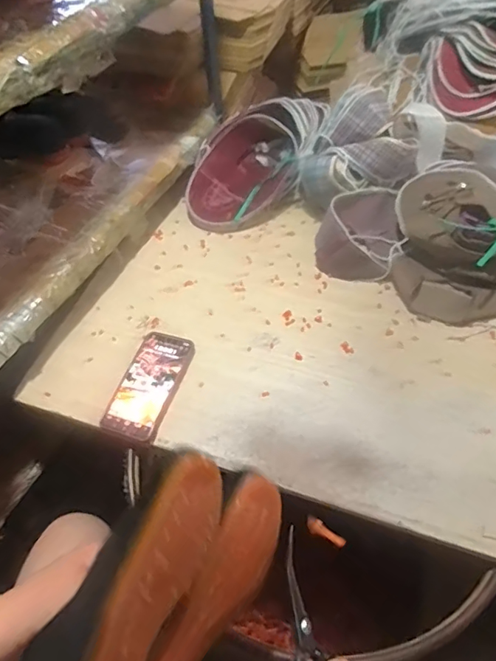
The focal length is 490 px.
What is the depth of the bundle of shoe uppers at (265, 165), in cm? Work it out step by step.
Edge pixels: (277, 97), (222, 233)
Real size across the view ≈ 27.1 cm
Size in pixels = √((277 − 222)² + (233 − 97)²) = 147 px
Distance = focal length × real size ÷ size in pixels = 490 × 27.1 ÷ 147 = 90.3 cm
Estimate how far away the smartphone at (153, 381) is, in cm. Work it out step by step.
Edge pixels: (174, 336), (125, 438)
Real size across the view ≈ 16.1 cm
Size in pixels = √((174 − 125)² + (438 − 336)²) = 113 px
Distance = focal length × real size ÷ size in pixels = 490 × 16.1 ÷ 113 = 69.8 cm
